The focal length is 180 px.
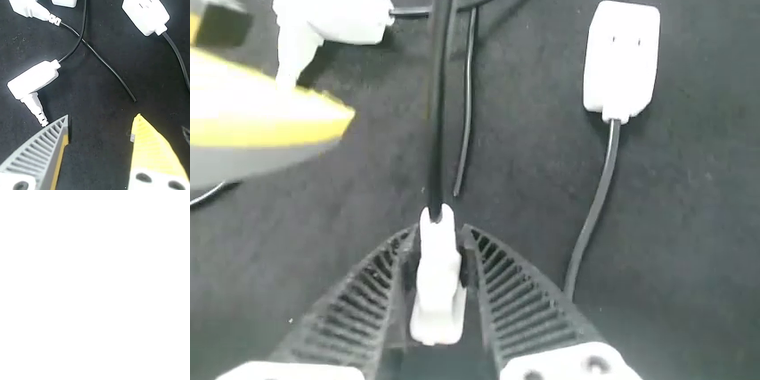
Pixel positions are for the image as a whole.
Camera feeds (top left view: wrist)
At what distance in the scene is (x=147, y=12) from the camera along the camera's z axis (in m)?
0.201

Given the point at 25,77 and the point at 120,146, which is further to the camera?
the point at 120,146

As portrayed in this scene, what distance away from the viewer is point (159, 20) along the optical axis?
0.201 metres

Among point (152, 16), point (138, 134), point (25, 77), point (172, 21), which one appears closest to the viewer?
point (138, 134)

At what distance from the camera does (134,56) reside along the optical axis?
215 mm

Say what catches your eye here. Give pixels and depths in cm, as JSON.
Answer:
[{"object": "loose white two-prong plug", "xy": [34, 78], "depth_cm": 17.7}, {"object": "white outlet socket", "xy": [145, 15], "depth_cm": 20.1}]

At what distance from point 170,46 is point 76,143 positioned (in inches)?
6.16

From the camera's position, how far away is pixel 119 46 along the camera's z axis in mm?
215

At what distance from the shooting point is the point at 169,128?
0.210 m

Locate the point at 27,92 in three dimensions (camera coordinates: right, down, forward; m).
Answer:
(-0.069, -0.002, 0.178)

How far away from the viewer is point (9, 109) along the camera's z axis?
0.200 meters

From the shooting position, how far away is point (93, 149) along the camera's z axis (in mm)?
202

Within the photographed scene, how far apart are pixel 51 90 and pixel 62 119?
9.1 centimetres

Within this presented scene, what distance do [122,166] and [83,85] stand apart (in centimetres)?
9.9

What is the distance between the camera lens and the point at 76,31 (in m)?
0.211

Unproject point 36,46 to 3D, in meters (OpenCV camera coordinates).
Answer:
(-0.070, -0.058, 0.208)

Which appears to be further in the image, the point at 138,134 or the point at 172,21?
the point at 172,21
